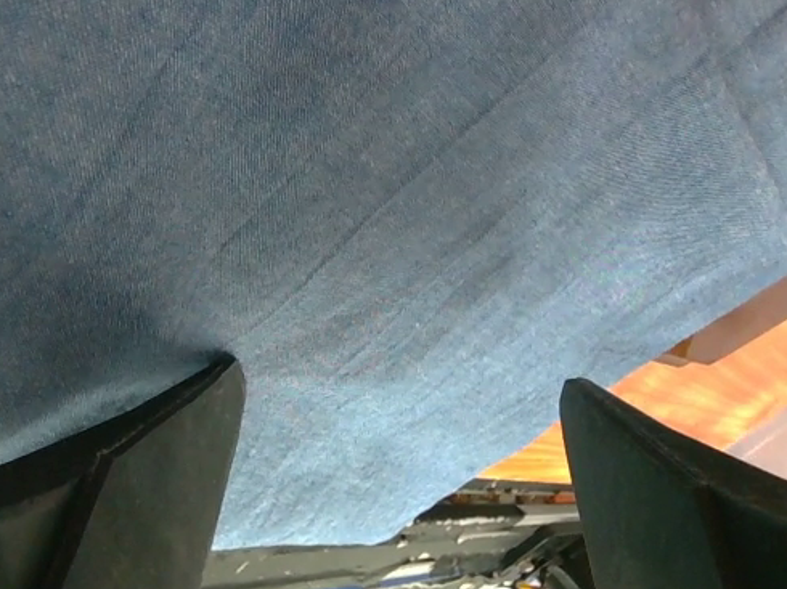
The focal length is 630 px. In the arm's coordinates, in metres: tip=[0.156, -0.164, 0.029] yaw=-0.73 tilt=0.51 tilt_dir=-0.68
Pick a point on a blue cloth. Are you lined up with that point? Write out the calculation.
Blue cloth: at (440, 169)
Going straight down, the gripper lands at: (372, 349)
Offset right in the image ≈ 0.019 m
Offset up in the image ≈ 0.046 m
Image right, in the arm's axes = (cos(yaw), sin(yaw)) = (cos(-0.73), sin(-0.73)) = (0.745, -0.667)
Image up, in the arm's axes = (-sin(yaw), cos(yaw)) = (0.667, 0.745)
Move = offset right × image right + offset up × image up = 0.019 × (0.745, -0.667) + 0.046 × (0.667, 0.745) = (0.045, 0.022) m
Goal = tip + move = (0.156, -0.164) + (0.045, 0.022) = (0.201, -0.142) m
Distance to move = √(0.045² + 0.022²) = 0.050 m
Lined up (within 0.02 m)? 0.050 ≥ 0.02, so no
